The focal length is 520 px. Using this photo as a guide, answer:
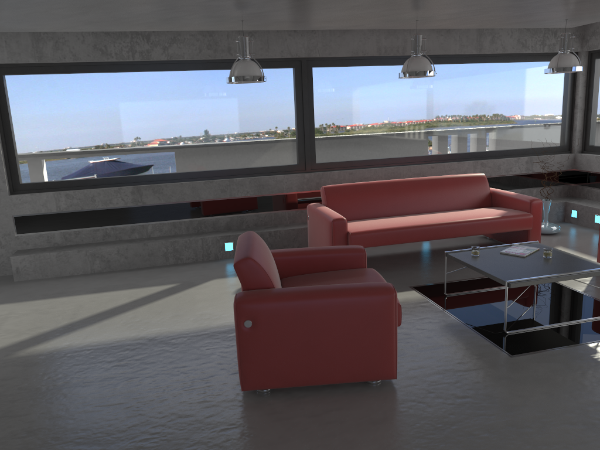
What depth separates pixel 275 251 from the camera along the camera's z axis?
13.9 feet

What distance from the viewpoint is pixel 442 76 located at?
734 centimetres

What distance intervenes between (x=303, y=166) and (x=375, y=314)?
4024 millimetres

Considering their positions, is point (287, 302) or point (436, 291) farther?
point (436, 291)

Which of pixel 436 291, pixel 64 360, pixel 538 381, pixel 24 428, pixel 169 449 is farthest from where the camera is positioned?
pixel 436 291

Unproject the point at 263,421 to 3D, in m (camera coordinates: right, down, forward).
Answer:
(-0.22, 1.16, 3.08)

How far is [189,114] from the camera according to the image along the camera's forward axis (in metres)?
6.60

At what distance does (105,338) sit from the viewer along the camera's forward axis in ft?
14.2

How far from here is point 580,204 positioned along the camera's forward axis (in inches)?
294

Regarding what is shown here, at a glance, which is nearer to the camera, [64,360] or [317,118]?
[64,360]

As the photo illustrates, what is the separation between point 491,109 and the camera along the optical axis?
7.63 metres

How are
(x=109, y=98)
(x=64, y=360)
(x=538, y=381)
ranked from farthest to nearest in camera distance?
1. (x=109, y=98)
2. (x=64, y=360)
3. (x=538, y=381)

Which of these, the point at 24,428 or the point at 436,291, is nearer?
the point at 24,428

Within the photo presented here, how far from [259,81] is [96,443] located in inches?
139

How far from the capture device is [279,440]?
2892mm

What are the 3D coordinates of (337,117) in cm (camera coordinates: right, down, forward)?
(51, -146, 708)

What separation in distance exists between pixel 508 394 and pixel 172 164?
16.0 ft

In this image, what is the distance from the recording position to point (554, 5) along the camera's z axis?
15.9 feet

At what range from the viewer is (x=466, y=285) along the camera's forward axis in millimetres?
5244

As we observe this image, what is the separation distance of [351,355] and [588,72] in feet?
21.9

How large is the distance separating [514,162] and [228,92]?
4299 millimetres

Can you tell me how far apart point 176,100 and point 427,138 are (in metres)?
3.53

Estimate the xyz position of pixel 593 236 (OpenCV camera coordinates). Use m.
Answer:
(3.88, 0.15, 6.86)
